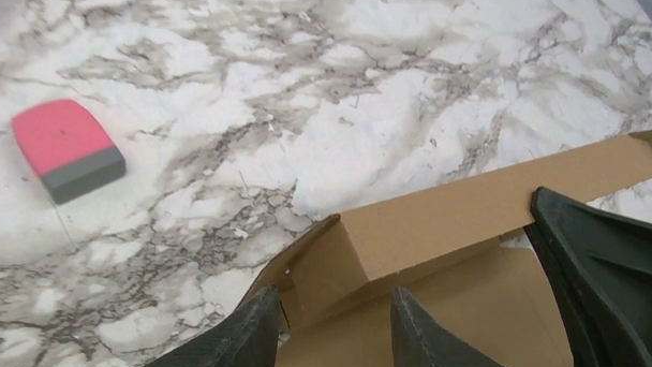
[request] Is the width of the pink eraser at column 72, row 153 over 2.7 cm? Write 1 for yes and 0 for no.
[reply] 1
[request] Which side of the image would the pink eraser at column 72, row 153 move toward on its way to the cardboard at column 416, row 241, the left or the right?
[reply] Right.
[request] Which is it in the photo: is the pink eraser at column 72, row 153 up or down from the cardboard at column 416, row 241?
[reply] Up.
